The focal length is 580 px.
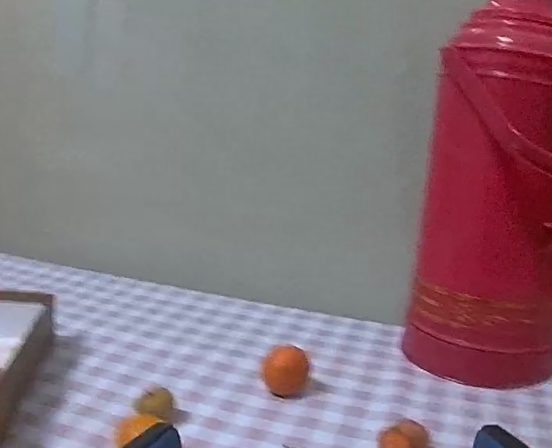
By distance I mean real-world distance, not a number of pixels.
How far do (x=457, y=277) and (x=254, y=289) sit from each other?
0.921ft

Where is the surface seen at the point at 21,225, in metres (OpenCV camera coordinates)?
(-0.369, -0.006, 0.787)

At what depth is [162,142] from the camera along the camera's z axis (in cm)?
69.6

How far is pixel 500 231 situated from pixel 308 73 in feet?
0.954

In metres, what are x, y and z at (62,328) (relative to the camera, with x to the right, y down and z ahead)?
(-0.205, 0.095, 0.523)

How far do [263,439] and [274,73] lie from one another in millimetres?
414

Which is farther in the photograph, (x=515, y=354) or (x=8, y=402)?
(x=515, y=354)

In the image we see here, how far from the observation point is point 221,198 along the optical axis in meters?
0.682

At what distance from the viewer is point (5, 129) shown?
0.774 metres

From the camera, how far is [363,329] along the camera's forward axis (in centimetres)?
58.2

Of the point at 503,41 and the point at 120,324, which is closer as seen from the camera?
the point at 503,41

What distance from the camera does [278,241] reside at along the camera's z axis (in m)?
0.667

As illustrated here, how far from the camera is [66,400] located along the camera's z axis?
1.288 ft

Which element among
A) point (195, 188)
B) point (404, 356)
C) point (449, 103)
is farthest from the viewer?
point (195, 188)

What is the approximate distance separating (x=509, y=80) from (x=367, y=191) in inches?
9.16

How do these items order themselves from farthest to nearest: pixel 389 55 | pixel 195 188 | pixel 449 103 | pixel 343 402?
1. pixel 195 188
2. pixel 389 55
3. pixel 449 103
4. pixel 343 402

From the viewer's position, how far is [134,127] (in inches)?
27.81

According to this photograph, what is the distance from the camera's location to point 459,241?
46.8cm

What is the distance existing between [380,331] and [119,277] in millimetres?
318

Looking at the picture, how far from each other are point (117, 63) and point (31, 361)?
1.395ft

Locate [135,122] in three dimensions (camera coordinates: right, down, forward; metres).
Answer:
(-0.175, -0.128, 0.704)

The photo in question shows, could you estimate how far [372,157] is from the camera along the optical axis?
0.621 meters

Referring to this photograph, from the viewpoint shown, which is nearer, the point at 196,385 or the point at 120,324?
the point at 196,385
